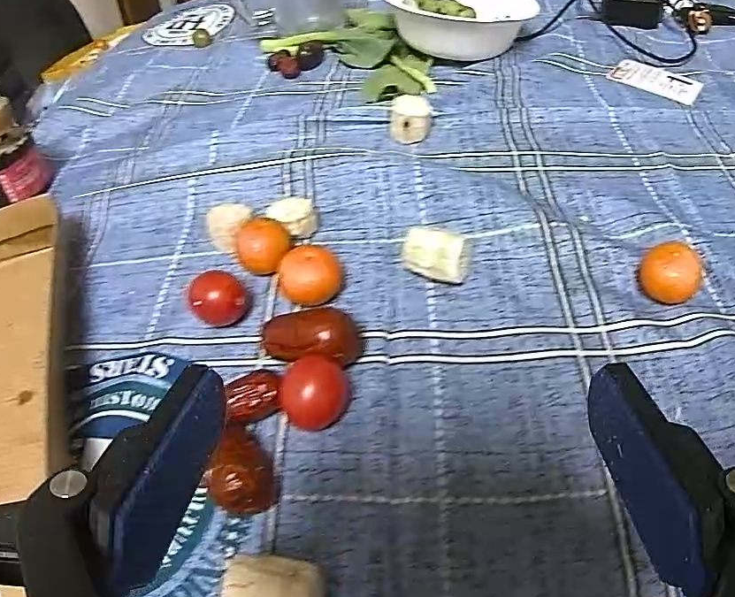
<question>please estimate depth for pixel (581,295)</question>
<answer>Around 10.6 in.</answer>
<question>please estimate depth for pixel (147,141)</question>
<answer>Around 17.0 in.</answer>
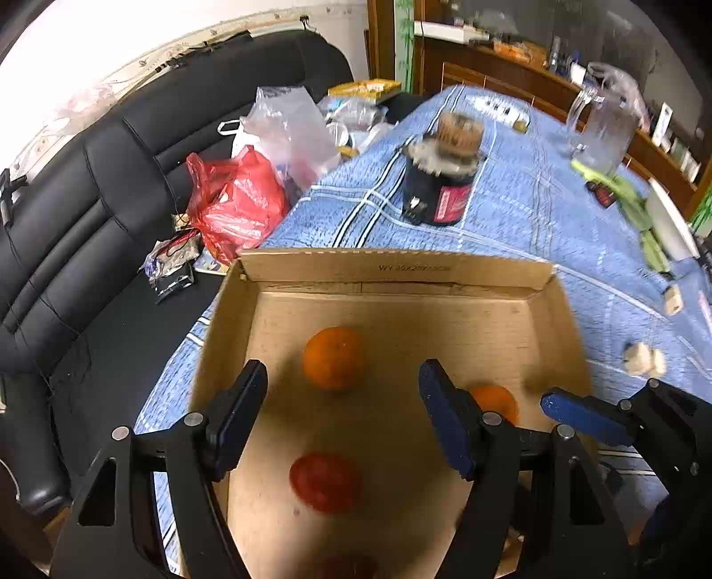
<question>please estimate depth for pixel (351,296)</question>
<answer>Around 6.8 in.</answer>
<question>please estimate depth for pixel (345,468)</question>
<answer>Around 3.9 in.</answer>
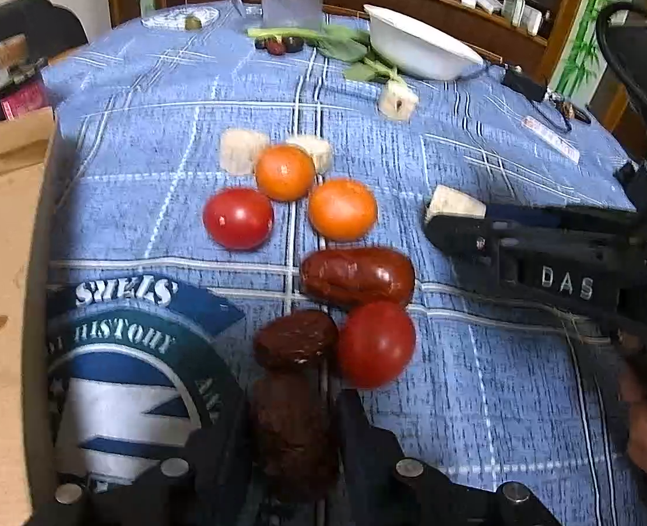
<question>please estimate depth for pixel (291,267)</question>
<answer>Around 6.5 in.</answer>
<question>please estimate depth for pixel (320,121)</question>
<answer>Around 9.4 in.</answer>
